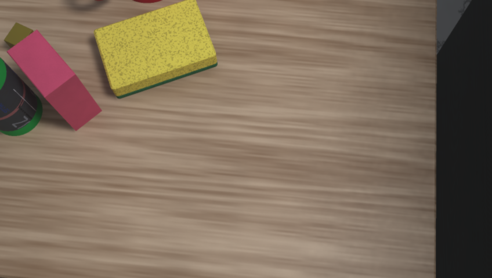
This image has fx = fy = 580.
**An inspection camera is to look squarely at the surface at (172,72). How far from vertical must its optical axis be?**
approximately 89 degrees

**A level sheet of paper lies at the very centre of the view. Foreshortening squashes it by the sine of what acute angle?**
approximately 72 degrees

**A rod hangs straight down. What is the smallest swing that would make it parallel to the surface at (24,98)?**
approximately 0 degrees

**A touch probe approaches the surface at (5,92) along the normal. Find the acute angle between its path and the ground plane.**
approximately 0 degrees

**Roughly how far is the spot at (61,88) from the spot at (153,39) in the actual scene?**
approximately 12 centimetres

